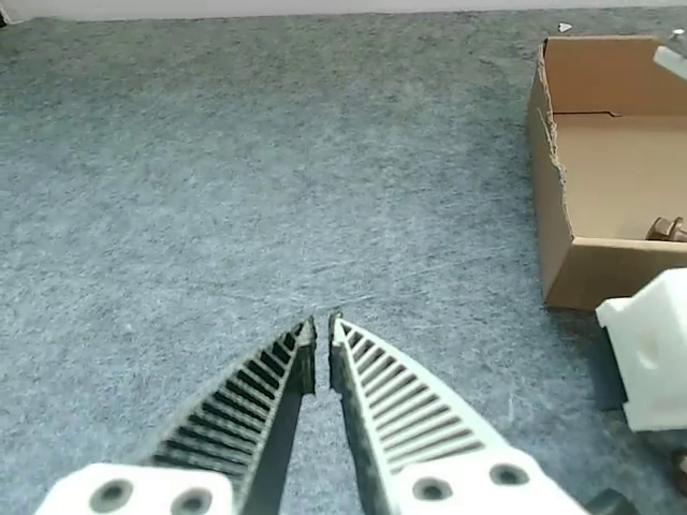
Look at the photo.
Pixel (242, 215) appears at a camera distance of 30.1 cm.
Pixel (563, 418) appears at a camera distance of 20.5 cm.
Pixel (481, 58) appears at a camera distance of 36.8 cm.
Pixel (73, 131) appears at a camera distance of 37.8 cm.
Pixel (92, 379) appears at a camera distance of 24.5 cm.
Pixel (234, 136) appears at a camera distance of 34.9 cm.
